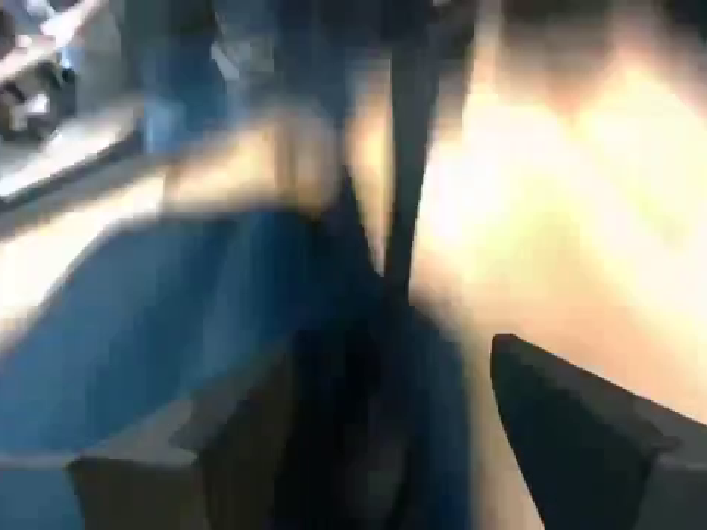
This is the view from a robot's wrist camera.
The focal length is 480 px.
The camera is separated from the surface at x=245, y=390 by 7.5 centimetres.
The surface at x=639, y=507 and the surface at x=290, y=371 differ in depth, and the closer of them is the surface at x=639, y=507.
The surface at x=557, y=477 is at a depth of 8.0 centimetres.
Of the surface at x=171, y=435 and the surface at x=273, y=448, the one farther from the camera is the surface at x=273, y=448.
